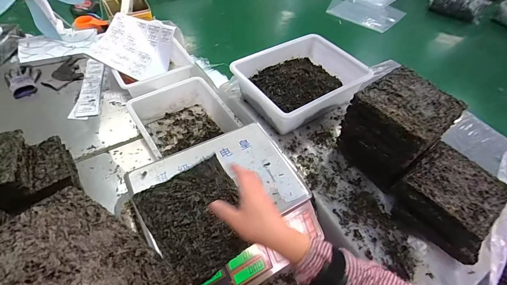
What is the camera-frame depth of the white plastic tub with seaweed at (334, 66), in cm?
88.8
